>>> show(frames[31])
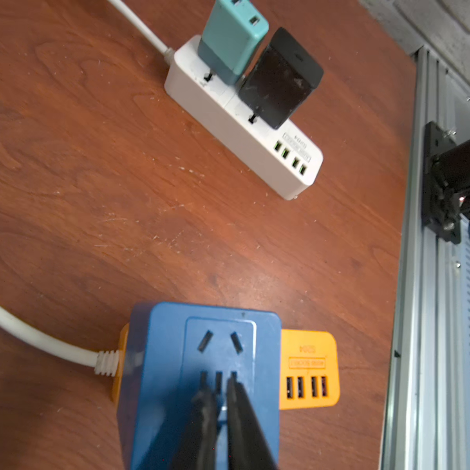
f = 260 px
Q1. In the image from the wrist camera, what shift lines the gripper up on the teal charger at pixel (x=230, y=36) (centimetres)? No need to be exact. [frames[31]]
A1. right by 1 / up by 13

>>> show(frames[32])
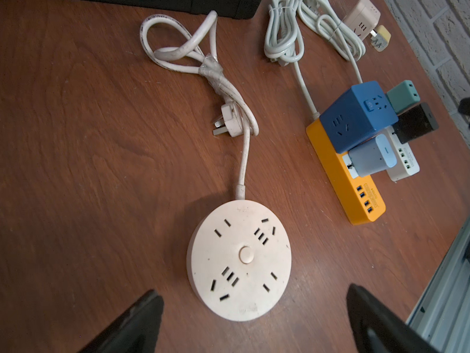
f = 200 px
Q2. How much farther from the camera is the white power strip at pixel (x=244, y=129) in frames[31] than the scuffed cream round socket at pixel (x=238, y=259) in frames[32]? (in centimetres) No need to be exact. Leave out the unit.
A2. 4

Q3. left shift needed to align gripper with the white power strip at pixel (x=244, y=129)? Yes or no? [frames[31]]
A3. No.

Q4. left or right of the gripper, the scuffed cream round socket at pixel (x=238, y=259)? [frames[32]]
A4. left

